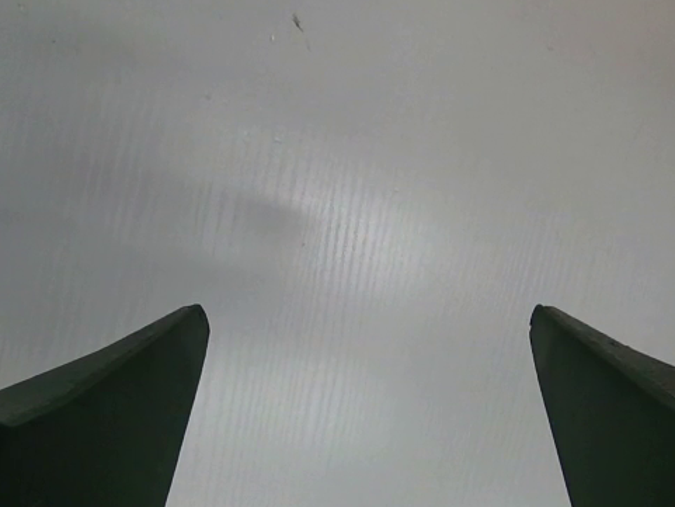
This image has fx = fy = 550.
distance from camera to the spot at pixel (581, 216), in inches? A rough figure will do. Approximately 12 in
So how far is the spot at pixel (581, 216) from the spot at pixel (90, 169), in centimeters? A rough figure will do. Approximately 25 cm
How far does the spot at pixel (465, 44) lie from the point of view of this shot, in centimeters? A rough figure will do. Approximately 26 cm
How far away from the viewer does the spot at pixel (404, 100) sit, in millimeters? Approximately 257 mm
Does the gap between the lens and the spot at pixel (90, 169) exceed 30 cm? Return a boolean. False
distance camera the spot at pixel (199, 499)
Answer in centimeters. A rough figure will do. Approximately 26 cm
